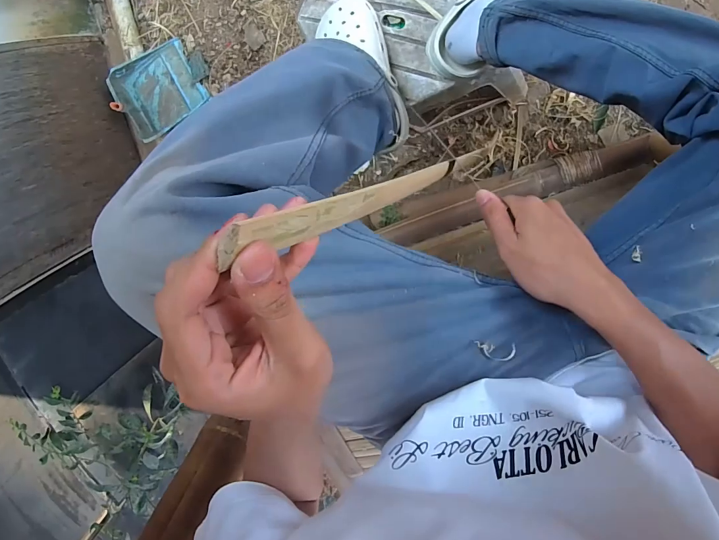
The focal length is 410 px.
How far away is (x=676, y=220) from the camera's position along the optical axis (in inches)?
10.61

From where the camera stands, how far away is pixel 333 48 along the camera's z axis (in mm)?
460

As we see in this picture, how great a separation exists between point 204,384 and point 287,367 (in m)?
0.04

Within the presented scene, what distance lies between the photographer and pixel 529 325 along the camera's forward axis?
0.32 meters

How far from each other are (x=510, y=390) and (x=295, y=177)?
0.24 meters

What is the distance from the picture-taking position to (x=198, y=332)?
0.14 m

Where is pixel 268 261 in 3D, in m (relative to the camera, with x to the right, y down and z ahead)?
(-0.033, -0.003, 0.143)

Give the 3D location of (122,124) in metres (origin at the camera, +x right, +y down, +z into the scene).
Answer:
(-0.784, -0.482, 1.107)

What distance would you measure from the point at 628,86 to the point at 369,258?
0.31m

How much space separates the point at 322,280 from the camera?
27.0 centimetres

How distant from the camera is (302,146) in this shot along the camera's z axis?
32.7cm

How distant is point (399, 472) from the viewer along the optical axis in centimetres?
27.1

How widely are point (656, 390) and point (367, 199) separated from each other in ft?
0.86

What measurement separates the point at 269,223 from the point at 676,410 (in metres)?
0.32

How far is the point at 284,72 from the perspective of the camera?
1.241 feet

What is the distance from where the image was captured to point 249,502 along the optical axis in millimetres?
261

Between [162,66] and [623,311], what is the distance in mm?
1444

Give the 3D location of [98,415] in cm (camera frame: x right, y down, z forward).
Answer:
(-70.1, 37.5, 86.5)
